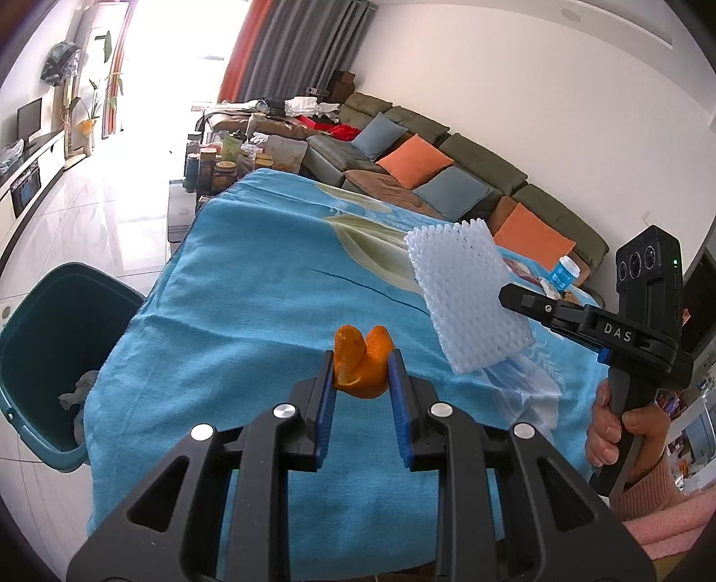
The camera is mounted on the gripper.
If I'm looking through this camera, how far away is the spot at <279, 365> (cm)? 15.6
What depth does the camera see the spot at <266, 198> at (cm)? 30.4
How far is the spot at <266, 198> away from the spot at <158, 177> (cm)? 216.2
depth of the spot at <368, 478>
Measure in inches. 4.8
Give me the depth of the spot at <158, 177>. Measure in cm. 162.8
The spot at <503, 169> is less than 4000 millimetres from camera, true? yes
